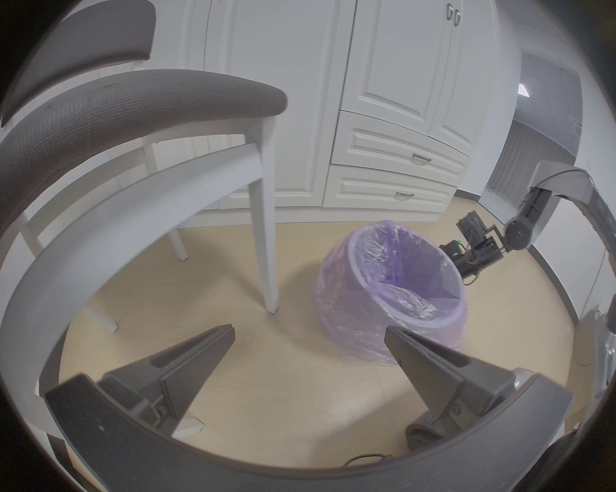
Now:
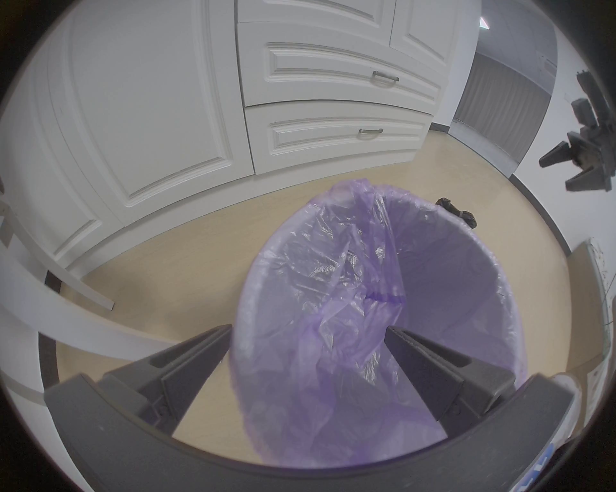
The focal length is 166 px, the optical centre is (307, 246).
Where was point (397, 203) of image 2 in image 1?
[402, 232]
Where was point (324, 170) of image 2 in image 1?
[366, 215]
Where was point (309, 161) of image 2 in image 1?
[358, 207]
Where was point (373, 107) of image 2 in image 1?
[410, 178]
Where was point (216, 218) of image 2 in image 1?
[286, 228]
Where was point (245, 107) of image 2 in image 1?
[331, 163]
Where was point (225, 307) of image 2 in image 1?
[285, 282]
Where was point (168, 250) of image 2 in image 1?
[246, 237]
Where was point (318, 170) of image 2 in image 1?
[362, 215]
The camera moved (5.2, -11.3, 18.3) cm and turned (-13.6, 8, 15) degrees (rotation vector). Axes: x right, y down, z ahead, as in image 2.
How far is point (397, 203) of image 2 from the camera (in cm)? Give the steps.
Match in image 1: (402, 232)
Lens distortion: too large to triangulate
Depth by eye ≈ 14.7 cm
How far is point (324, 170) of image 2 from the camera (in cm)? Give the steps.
Match in image 1: (366, 215)
Lens distortion: small
With the camera's turn undone = (366, 215) rotated by (13.6, -8, -15) degrees = (329, 161)
Parallax in y = 161 - 170 = -9 px, too small to triangulate
Depth by eye ≈ 54.1 cm
